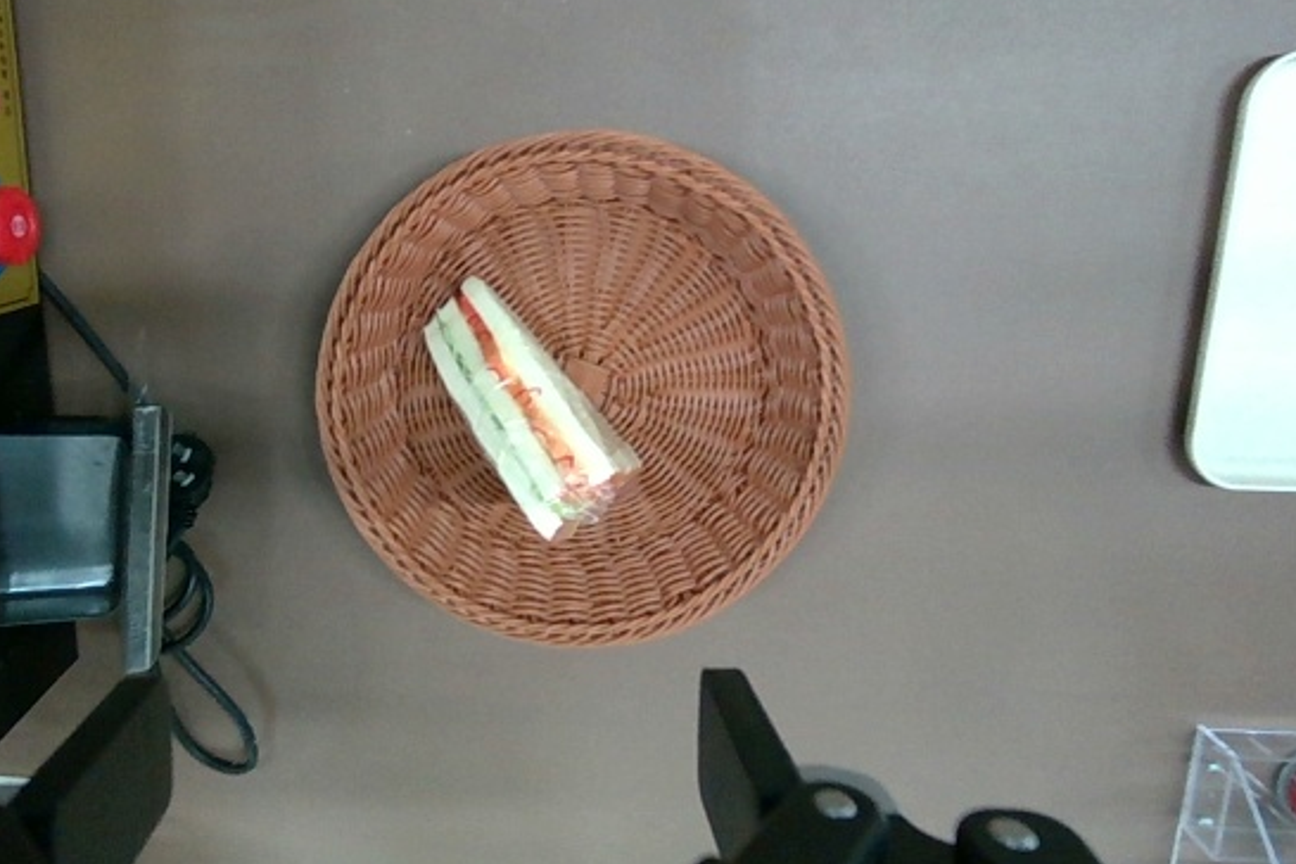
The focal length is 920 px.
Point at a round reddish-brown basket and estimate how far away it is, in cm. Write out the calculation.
Location: (725, 257)
Endpoints: (321, 434), (843, 347)
Apparent size = √((843 - 321)² + (434 - 347)²) = 529 px
Real size ≈ 29.0 cm
Depth = focal length · real size / apparent size = 920 · 29.0 / 529 = 50.4 cm
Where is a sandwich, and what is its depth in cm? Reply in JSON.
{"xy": [525, 411], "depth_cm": 46.6}
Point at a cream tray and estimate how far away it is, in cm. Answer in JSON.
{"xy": [1261, 281], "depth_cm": 54.9}
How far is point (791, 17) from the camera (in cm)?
52.6
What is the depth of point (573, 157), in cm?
48.3
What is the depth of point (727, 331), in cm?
54.1
